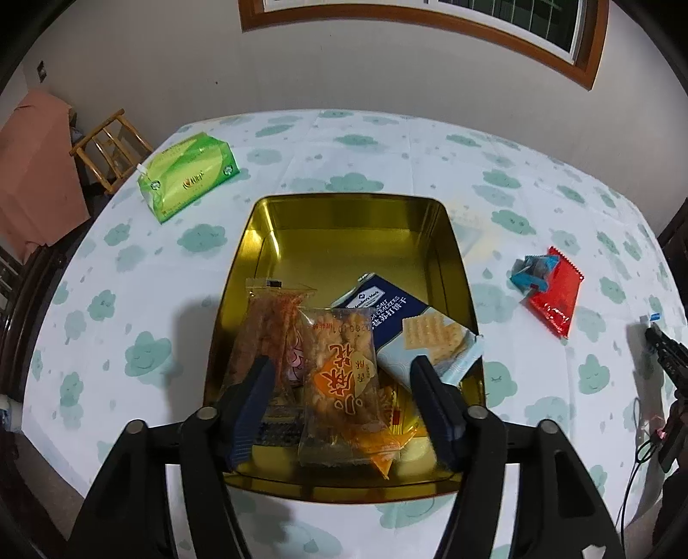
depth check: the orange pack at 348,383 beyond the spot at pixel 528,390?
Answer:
No
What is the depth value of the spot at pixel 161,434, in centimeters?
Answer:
6.2 cm
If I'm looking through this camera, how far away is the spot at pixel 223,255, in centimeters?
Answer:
25.7 cm
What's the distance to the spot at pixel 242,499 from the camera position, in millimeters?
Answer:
143 mm
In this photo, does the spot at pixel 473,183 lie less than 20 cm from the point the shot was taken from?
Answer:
No
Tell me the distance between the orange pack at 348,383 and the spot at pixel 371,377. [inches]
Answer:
0.5 in
